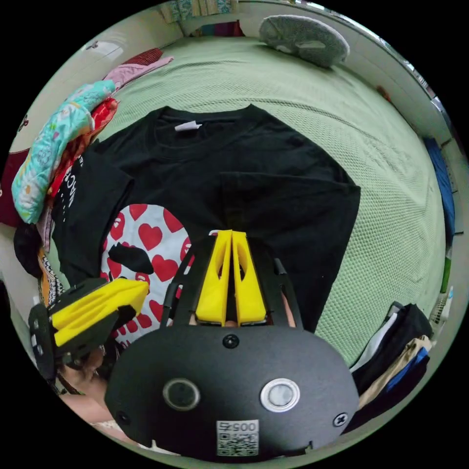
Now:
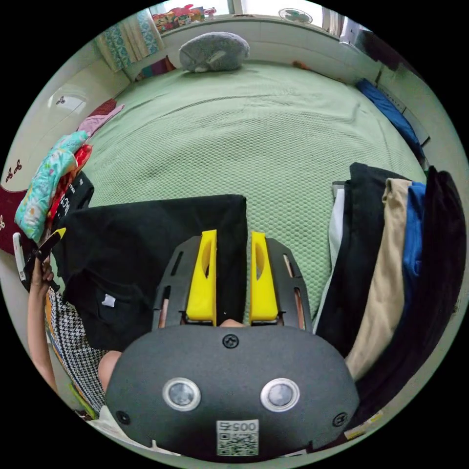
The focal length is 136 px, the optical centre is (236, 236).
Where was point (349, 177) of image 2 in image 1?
[403, 293]
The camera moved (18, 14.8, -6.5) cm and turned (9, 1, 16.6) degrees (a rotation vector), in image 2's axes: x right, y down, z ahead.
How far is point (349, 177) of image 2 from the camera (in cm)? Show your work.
Same point in image 1: (403, 293)
Lens distortion: too large to triangulate
Depth by eye ~ 19.4 cm
